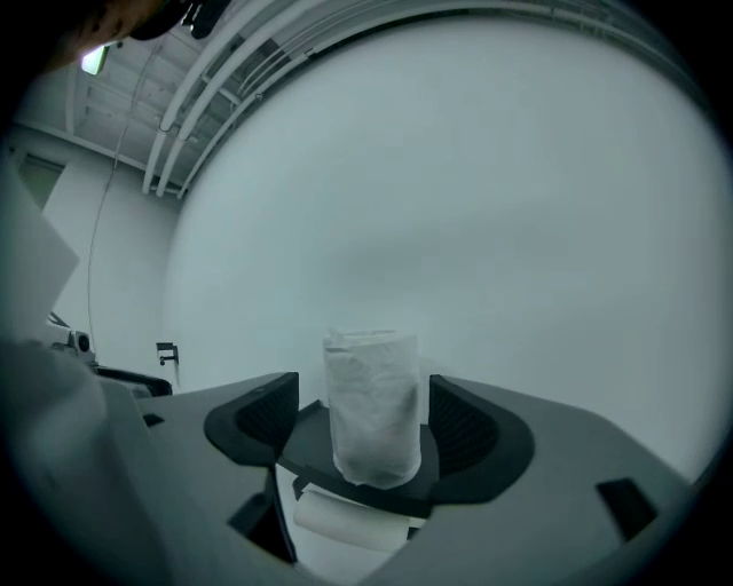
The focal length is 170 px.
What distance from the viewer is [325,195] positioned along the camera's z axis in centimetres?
25.8

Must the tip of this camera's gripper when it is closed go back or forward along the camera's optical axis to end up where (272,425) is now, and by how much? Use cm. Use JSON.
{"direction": "back", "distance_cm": 5.2}

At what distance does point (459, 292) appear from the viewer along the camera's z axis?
163 millimetres

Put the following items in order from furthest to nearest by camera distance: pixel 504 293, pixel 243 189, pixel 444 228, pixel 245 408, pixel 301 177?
pixel 243 189 → pixel 301 177 → pixel 444 228 → pixel 504 293 → pixel 245 408

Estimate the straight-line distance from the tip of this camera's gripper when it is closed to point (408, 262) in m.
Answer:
0.129

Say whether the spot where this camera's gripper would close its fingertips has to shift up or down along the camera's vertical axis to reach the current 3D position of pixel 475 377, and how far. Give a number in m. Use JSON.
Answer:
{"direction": "down", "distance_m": 0.034}

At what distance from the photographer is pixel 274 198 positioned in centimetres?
32.2

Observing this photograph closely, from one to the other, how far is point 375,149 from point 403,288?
9.13 inches

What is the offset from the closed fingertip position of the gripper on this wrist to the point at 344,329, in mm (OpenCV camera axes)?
(-19, -4, 102)

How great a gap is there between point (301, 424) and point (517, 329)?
0.242 meters

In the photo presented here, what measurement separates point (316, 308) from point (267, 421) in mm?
183

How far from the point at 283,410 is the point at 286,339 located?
0.655 ft

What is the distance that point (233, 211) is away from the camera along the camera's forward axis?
16.51 inches

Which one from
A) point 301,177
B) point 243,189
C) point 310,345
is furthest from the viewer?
point 243,189

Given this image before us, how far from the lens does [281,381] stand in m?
0.070

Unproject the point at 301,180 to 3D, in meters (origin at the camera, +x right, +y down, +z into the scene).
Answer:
(-0.124, -0.213, 0.292)

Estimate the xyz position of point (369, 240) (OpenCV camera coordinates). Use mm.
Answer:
(5, -61, 212)

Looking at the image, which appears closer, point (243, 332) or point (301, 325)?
point (301, 325)

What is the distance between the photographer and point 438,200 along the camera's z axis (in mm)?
184

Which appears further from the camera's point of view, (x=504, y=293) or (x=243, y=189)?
(x=243, y=189)

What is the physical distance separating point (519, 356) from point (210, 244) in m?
0.803

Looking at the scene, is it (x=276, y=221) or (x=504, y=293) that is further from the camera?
(x=276, y=221)

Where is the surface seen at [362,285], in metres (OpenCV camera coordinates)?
(-0.004, -0.005, 0.207)

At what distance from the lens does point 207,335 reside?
38.6 centimetres

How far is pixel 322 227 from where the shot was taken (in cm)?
24.8

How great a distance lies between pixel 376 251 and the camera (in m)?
0.207

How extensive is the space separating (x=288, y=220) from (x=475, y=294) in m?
0.312
